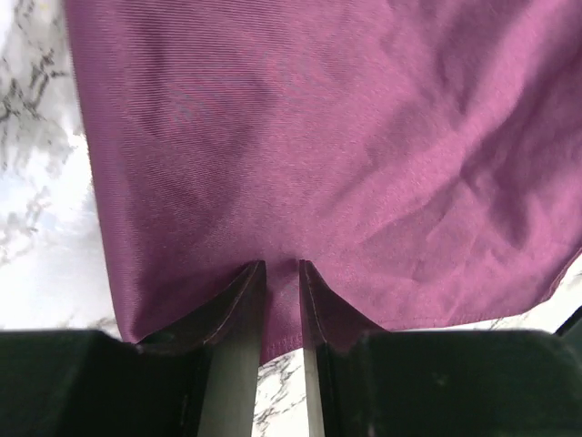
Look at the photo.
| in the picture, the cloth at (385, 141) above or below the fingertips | above |
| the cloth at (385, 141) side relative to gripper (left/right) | right |
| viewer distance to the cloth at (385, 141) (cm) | 14.5 |
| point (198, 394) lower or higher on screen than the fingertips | lower |
